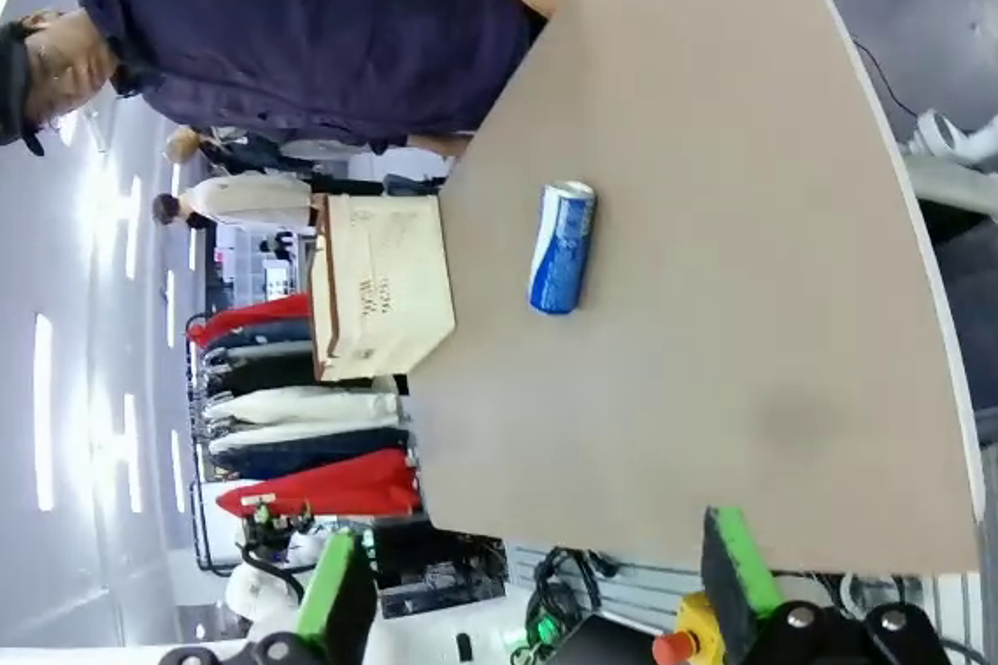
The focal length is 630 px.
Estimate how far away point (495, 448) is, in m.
0.921
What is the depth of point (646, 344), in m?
0.563
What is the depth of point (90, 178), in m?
3.754
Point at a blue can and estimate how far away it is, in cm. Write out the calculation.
Pixel: (569, 200)
Endpoints: (535, 243), (589, 251)
Size in pixels = √((589 − 535)² + (251 − 243)²) = 55 px
True size ≈ 5.5 cm
Distance from the camera = focal length × true size / size in pixels = 630 × 5.5 / 55 = 63.0 cm
